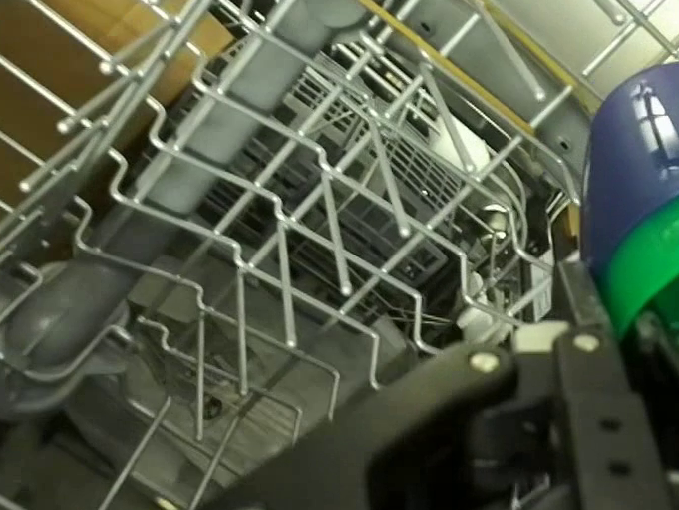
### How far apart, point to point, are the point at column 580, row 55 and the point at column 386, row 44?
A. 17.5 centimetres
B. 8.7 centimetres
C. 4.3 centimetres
B

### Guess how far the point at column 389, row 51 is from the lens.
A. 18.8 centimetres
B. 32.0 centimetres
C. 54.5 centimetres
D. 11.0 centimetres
B

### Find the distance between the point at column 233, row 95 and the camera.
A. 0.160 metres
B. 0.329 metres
B

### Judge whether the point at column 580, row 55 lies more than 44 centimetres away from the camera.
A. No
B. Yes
A

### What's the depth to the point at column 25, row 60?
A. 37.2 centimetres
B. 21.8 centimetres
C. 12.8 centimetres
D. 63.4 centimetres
A

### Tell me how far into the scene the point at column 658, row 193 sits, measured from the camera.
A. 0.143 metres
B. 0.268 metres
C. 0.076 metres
A

